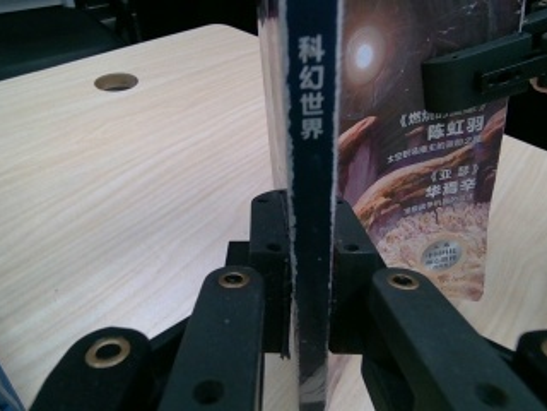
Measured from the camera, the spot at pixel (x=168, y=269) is 9.8 in away.
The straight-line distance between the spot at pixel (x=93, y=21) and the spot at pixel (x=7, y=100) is 36.8 in.
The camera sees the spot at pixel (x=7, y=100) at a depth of 15.4 in.
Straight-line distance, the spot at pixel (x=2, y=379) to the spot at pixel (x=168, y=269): 4.1 in.
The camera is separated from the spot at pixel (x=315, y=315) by 2.9 in.
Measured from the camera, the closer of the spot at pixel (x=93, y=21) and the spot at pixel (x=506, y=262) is the spot at pixel (x=506, y=262).
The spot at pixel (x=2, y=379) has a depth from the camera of 7.3 in.
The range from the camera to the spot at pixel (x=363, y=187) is 6.7 in.
